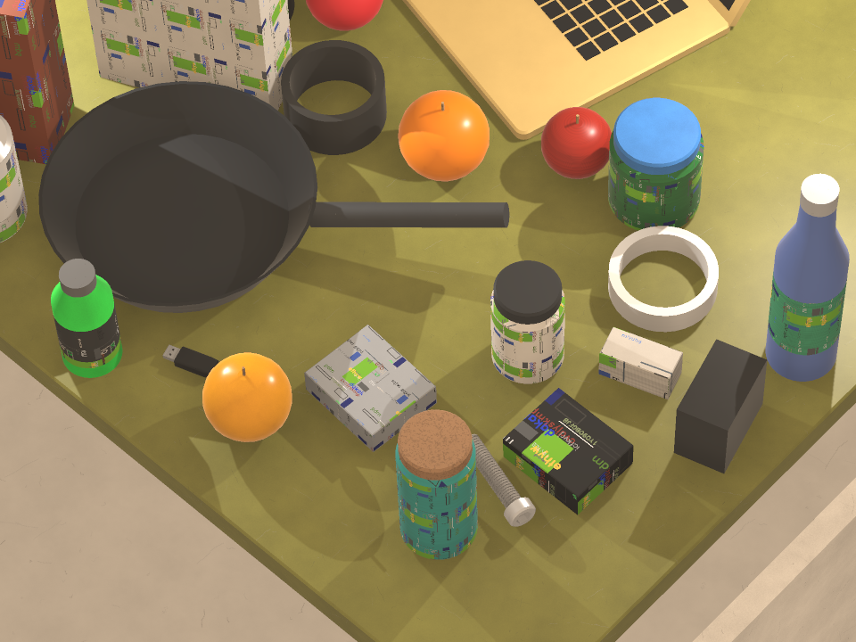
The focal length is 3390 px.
**Question:** How far off is the block at [720, 406] from the bolt at [503, 487]? Give it in meters.
**Answer:** 0.19 m

**Question:** Would the block at [720, 406] be more than 3.8 m from the camera in this shot? Reply YES or NO.
**Answer:** NO

**Question:** What depth does the camera see the spot at [736, 397] at? Give it in meters.
**Answer:** 2.75 m or so.

**Question:** Does the box at [370, 387] fall at a range of less than 6 m from the camera? Reply YES or NO.
**Answer:** YES

**Question:** Distance of the box at [370, 387] relative to the spot at [684, 163]? Give it in meters.
**Answer:** Roughly 0.33 m.

**Question:** I need the actual distance from the spot at [238, 269] to the spot at [637, 357], not the on-screen one. Give it in meters.
**Answer:** I'd say 0.36 m.

**Question:** Estimate the distance from the camera to the bolt at [503, 487]. Give it in meters.
**Answer:** About 2.76 m from the camera.

**Question:** What distance separates the spot at [92, 228] from the camera? Give it in meters.
**Answer:** The depth is 2.94 m.

